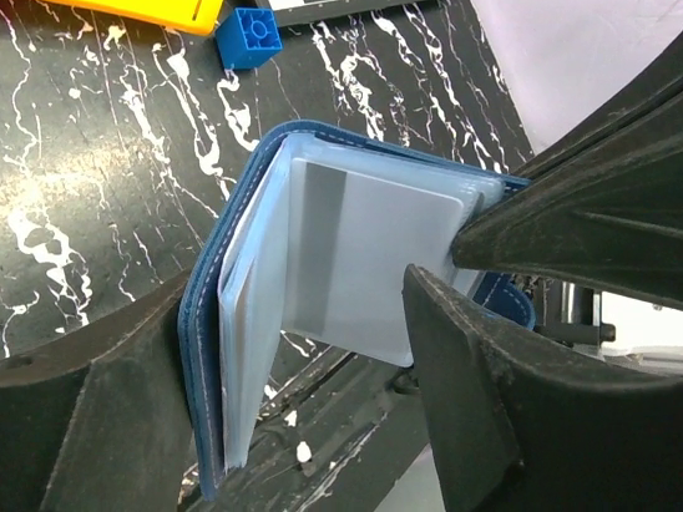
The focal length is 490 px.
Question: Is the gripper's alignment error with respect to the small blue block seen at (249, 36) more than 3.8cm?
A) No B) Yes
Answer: B) Yes

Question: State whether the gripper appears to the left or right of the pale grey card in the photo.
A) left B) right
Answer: A) left

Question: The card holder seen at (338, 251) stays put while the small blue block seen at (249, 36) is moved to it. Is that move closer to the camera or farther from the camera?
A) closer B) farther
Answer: A) closer

